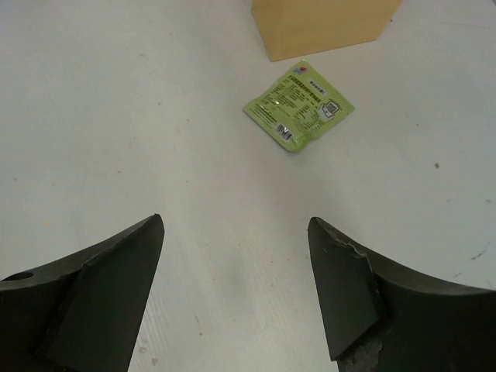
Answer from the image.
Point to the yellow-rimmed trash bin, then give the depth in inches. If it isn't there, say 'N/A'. N/A
